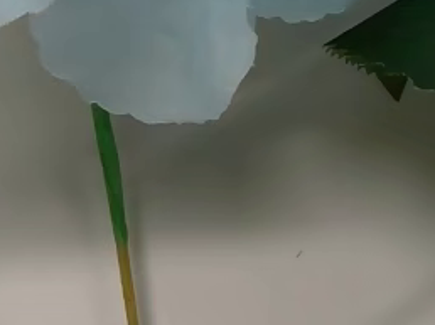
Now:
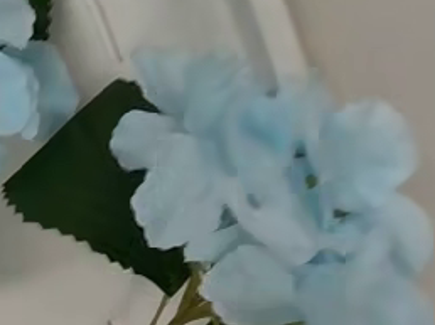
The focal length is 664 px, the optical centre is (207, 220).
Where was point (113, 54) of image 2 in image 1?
out of view
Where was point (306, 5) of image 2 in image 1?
out of view
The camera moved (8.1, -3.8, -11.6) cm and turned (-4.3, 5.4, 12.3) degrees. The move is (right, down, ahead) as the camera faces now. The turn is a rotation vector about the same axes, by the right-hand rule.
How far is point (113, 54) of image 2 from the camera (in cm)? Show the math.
Same point in image 1: out of view, so can't triangulate
Depth by eye ~ 28.9 cm
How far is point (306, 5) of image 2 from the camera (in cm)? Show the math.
Same point in image 1: out of view, so can't triangulate
Depth by eye ~ 29.2 cm
